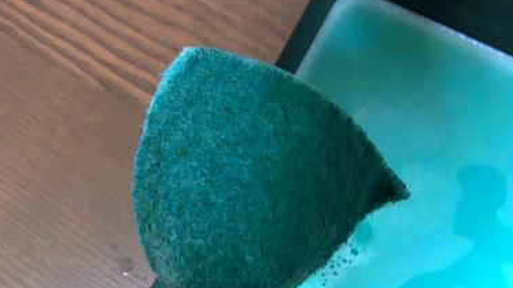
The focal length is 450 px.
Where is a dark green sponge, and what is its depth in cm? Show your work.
Location: (262, 176)
Endpoints: (157, 273), (321, 94)
Size in pixels = √((321 - 157)² + (273 - 94)²) = 243 px
Actual size ≈ 4.3 cm
Distance from the camera = focal length × actual size / size in pixels = 450 × 4.3 / 243 = 8.0 cm
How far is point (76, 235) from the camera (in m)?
0.250
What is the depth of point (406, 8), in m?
0.248
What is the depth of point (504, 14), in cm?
22.1
